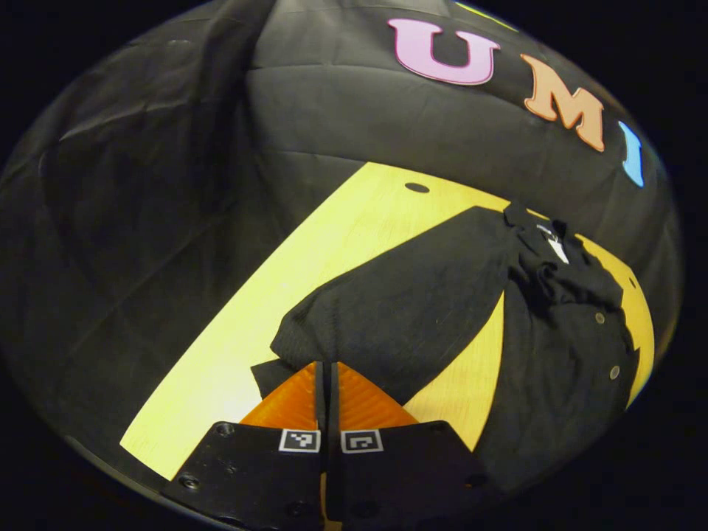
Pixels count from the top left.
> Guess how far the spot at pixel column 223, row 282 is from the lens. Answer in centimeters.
57.4 cm
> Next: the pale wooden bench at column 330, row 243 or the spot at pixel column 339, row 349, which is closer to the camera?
the spot at pixel column 339, row 349
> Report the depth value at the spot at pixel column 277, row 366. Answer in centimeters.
13.3 cm
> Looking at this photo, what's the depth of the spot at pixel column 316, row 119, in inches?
20.8 in
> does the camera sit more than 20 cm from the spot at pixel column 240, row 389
no
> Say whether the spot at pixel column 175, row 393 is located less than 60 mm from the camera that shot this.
no
